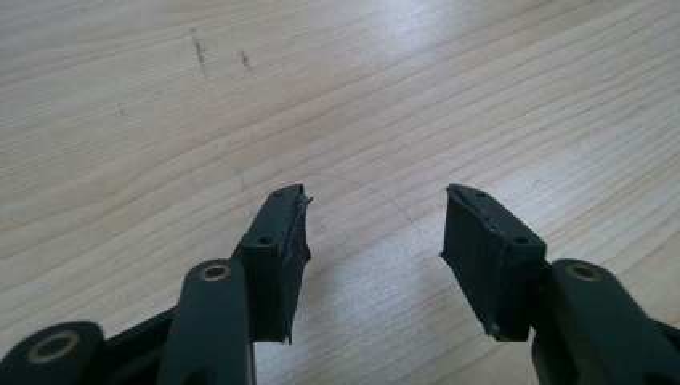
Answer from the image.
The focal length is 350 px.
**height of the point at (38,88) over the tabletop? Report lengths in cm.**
Its height is 0.0 centimeters.

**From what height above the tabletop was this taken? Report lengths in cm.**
It's 12.1 centimeters up.

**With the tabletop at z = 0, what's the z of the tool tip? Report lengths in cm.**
The tips are 1.7 centimeters up.

